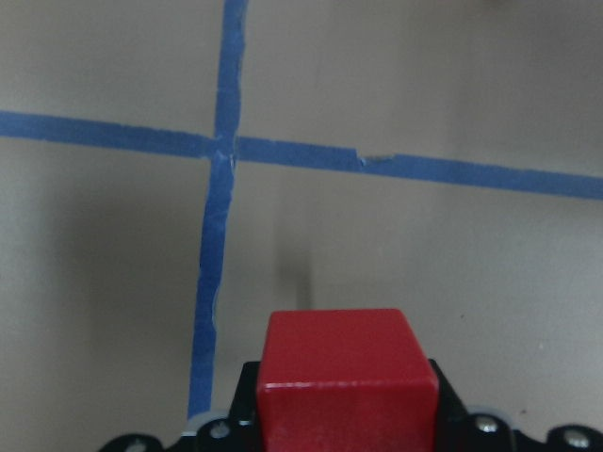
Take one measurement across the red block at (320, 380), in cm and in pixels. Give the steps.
Actual size ≈ 4.7 cm
Opposite edges: (258, 380), (436, 380)
Size in pixels = 436 - 258 = 178 px
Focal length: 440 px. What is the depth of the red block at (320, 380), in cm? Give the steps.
Depth = focal length · actual size / size in pixels = 440 · 4.7 / 178 = 11.6 cm
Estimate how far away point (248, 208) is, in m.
0.182
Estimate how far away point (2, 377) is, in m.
0.189
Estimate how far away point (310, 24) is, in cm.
16.7
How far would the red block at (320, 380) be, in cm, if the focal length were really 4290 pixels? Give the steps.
Depth = focal length · actual size / size in pixels = 4290 · 4.7 / 178 = 113.3 cm
